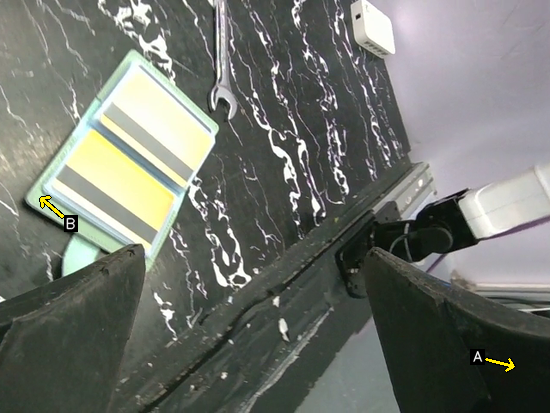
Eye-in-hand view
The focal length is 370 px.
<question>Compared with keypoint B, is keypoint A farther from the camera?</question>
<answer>no</answer>
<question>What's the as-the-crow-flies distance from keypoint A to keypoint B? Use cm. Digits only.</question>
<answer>26.2</answer>
